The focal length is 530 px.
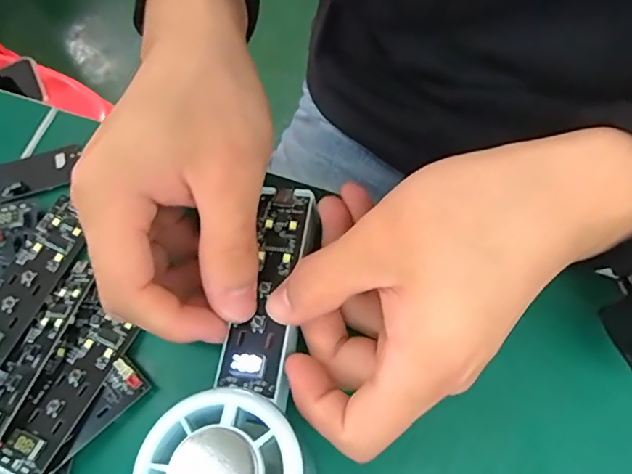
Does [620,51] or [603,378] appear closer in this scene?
[603,378]

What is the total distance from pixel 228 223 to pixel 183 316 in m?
0.04

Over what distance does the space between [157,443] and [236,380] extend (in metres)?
0.04

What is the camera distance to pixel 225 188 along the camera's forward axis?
199 millimetres

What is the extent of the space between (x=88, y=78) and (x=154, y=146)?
1.27 m

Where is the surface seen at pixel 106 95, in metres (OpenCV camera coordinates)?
(-0.504, -0.339, 1.282)

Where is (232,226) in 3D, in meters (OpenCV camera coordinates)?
(-0.032, -0.004, 0.202)

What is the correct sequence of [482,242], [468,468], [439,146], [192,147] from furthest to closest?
1. [439,146]
2. [468,468]
3. [192,147]
4. [482,242]

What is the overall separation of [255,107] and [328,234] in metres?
0.06

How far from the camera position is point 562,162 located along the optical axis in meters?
0.18

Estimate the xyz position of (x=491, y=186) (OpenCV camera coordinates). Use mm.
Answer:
(59, -17, 177)

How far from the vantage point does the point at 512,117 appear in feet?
1.13

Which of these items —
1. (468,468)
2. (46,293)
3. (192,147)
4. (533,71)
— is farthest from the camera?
(533,71)

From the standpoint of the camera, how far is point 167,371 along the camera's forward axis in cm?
24.8

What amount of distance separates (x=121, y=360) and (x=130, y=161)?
10.1 cm

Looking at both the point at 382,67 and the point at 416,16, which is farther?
the point at 382,67

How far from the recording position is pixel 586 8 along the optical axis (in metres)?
0.29

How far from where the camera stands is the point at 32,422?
22.8 centimetres

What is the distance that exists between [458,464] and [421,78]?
0.25 m

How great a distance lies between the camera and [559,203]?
7.04 inches

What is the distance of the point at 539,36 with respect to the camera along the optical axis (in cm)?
31.6

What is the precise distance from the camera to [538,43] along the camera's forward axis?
1.045 ft

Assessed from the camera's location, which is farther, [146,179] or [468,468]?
[468,468]
